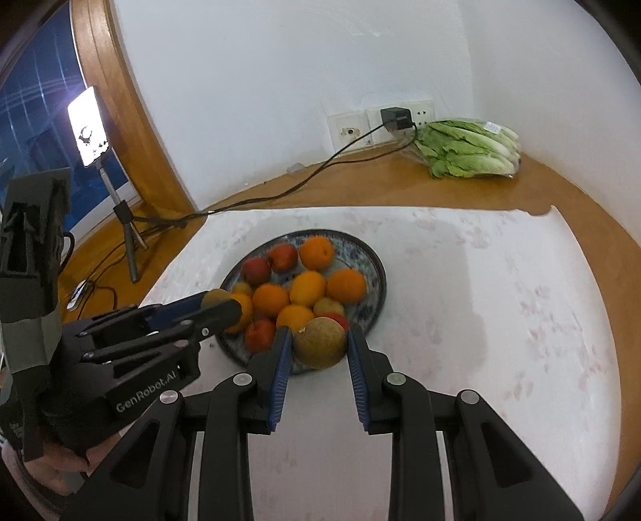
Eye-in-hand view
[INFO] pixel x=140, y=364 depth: 3.2 in
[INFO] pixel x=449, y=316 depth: 7.5 in
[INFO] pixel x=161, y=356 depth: 3.4 in
